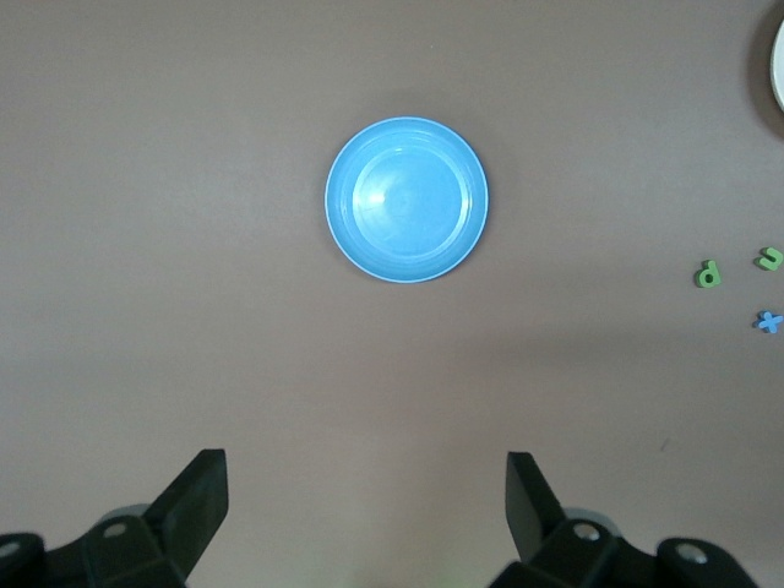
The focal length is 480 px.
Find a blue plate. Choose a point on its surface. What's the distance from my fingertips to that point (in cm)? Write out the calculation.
Where the fingertips would meet: pixel (366, 478), depth ≈ 16.4 cm
Blue plate: pixel (407, 184), depth ≈ 59.6 cm
Forward = object depth − fingertip depth = 59.6 − 16.4 = 43.2 cm
Right of the fingertips ≈ 2.5 cm
Down from the fingertips ≈ -20.6 cm
Distance = √(forward² + right² + down²) = √(43.2² + 2.5² + (-20.6)²) = 47.9 cm
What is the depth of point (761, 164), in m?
0.580
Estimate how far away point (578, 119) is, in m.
0.580
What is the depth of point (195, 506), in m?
0.128
